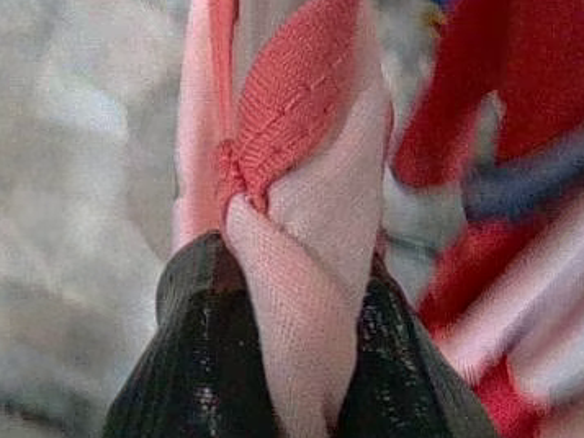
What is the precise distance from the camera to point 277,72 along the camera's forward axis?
0.244ft

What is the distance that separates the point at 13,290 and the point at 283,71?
32.48 inches

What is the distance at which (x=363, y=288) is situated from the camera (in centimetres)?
6.8

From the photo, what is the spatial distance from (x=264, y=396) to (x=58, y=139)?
96.2 centimetres

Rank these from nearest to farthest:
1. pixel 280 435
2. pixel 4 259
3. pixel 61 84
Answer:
pixel 280 435 < pixel 4 259 < pixel 61 84

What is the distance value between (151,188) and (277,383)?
0.88 m

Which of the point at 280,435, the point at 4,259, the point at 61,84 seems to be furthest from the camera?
the point at 61,84

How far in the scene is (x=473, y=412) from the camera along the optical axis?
0.06 m

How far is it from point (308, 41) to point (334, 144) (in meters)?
0.01

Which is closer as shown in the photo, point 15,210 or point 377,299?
point 377,299

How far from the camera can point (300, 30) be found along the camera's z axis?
74 millimetres

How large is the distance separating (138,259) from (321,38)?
2.668 feet

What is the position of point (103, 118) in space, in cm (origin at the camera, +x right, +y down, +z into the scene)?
(-28.6, -15.2, 98.3)

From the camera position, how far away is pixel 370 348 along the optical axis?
65 millimetres

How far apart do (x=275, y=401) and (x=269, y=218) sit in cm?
1.9

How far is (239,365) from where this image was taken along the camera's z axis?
61 mm

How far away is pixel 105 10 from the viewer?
3.694ft

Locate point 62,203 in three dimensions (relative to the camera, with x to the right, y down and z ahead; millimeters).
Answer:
(-317, -21, 888)

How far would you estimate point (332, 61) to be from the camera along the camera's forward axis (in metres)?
0.07

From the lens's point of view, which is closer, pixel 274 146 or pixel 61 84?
pixel 274 146

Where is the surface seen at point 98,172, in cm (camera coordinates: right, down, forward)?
(-27.6, -6.6, 92.5)

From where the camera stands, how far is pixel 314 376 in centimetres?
6.1

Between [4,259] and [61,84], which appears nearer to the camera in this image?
[4,259]
